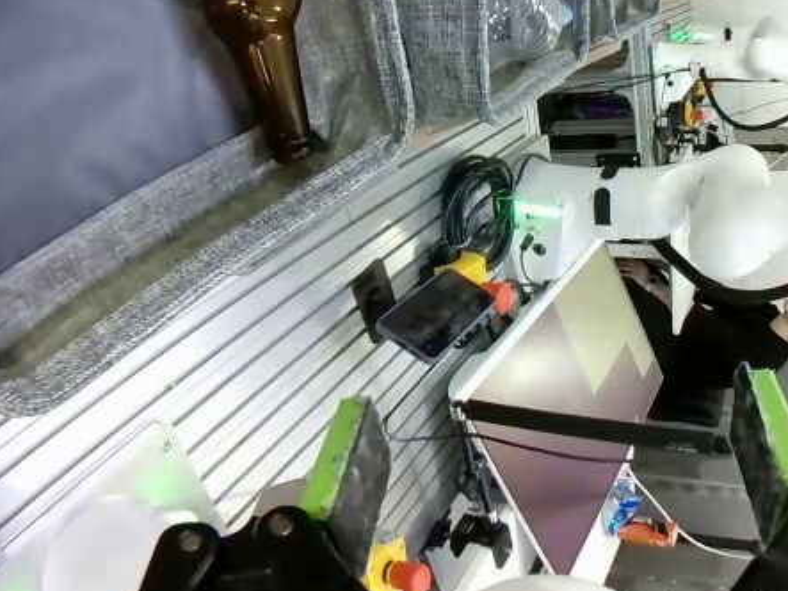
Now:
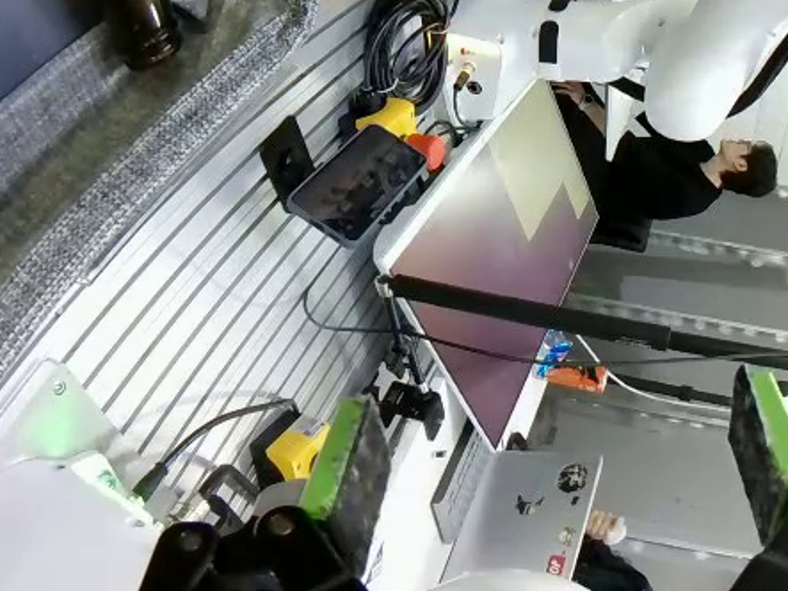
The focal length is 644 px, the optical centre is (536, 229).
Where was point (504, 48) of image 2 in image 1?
[564, 212]
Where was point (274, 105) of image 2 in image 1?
[365, 248]
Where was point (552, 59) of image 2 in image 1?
[606, 221]
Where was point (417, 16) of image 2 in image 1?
[486, 183]
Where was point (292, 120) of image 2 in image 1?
[380, 262]
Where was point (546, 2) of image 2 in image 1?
[598, 171]
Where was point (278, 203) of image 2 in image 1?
[365, 333]
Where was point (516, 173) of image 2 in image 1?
[581, 328]
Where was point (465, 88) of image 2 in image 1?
[530, 249]
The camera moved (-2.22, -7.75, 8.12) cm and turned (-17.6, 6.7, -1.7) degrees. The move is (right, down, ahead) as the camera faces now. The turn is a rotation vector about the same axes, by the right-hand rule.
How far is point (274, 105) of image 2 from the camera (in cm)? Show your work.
Match in image 1: (365, 248)
Lens distortion: too large to triangulate
Estimated depth ≈ 55.8 cm
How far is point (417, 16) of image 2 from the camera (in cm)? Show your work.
Match in image 1: (486, 183)
Lens distortion: too large to triangulate
Estimated depth ≈ 74.9 cm
